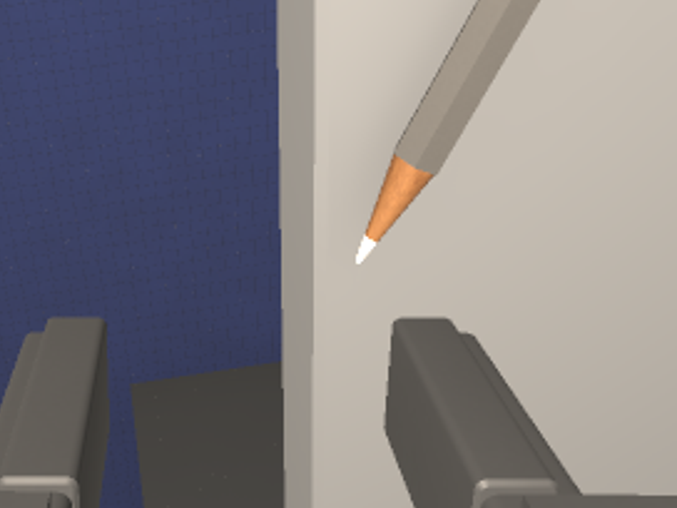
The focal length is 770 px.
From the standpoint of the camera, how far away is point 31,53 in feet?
3.284

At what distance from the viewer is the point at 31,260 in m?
1.191

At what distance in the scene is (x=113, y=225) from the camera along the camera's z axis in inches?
47.33

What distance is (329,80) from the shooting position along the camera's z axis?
5.31 inches
